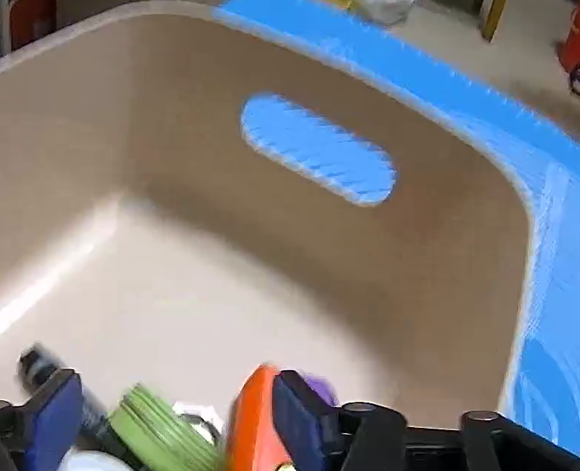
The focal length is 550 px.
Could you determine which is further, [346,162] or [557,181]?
[557,181]

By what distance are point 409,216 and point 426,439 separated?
174 mm

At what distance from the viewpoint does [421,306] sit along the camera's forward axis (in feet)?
0.87

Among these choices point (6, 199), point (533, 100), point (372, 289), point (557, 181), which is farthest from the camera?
point (533, 100)

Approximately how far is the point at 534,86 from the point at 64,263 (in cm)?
178.3

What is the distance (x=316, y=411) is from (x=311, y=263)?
0.19 m

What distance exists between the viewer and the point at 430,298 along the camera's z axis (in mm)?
259

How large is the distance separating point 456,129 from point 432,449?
0.545 ft

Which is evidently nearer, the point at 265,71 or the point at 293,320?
the point at 265,71

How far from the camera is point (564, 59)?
1907 millimetres

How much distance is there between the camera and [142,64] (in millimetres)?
251

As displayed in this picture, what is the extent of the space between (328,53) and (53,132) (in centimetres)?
32.2

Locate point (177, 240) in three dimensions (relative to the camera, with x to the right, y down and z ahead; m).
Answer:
(-0.062, 0.003, 0.302)

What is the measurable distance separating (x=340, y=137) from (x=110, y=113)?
19.5 centimetres

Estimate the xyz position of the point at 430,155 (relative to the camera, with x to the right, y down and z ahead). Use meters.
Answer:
(0.062, -0.034, 0.237)

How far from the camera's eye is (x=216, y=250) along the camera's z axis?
0.30 meters

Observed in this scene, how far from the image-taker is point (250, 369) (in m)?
0.26

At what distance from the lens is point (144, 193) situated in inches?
11.92

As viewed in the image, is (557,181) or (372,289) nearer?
(372,289)

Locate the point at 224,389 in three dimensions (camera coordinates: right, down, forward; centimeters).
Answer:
(-2.9, 7.1, 24.9)

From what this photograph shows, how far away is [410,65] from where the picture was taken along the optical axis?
1.696 ft

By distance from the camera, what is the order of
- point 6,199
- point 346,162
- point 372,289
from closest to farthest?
point 6,199, point 372,289, point 346,162

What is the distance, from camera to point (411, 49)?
1.777 ft
